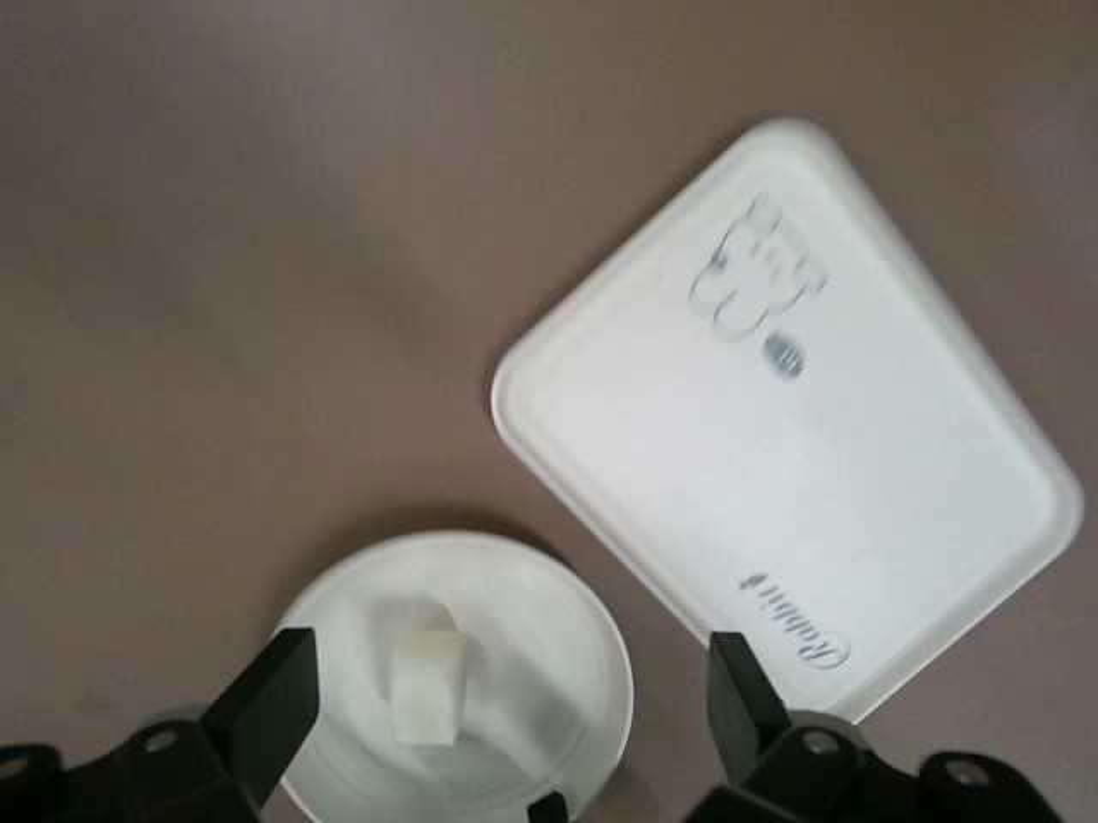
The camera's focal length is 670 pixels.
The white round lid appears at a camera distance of 39 centimetres.
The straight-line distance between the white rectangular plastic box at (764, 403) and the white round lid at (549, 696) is 21 centimetres.
